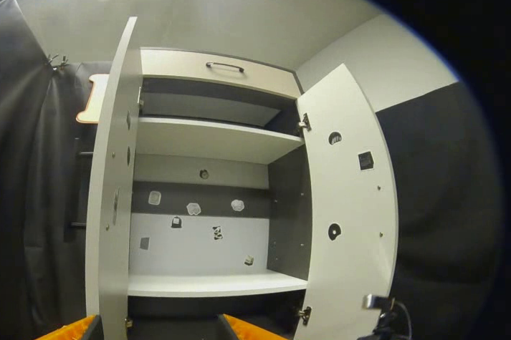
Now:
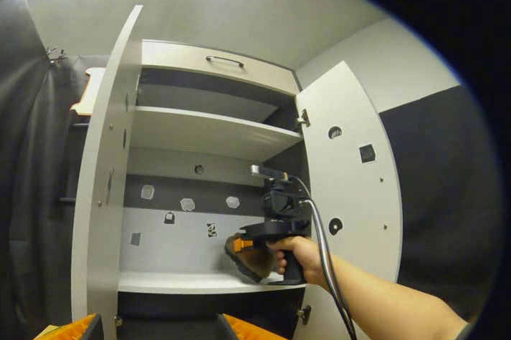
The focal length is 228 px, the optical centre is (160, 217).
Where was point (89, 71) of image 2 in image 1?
[93, 78]
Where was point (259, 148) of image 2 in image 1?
[262, 152]
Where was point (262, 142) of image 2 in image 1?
[265, 146]
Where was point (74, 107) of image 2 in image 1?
[79, 116]
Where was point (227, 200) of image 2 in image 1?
[232, 204]
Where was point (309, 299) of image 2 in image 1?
[310, 300]
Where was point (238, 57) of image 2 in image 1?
[238, 61]
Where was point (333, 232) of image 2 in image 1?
[332, 237]
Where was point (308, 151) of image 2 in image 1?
[309, 156]
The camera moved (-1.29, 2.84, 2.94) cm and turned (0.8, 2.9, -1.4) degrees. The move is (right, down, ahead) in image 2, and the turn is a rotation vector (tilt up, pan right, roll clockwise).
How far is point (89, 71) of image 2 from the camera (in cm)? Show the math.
Match in image 1: (93, 78)
Lens distortion: too large to triangulate
Estimated depth: about 77.1 cm
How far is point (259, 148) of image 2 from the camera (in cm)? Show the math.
Match in image 1: (262, 152)
Lens distortion: too large to triangulate
Estimated depth: about 61.7 cm
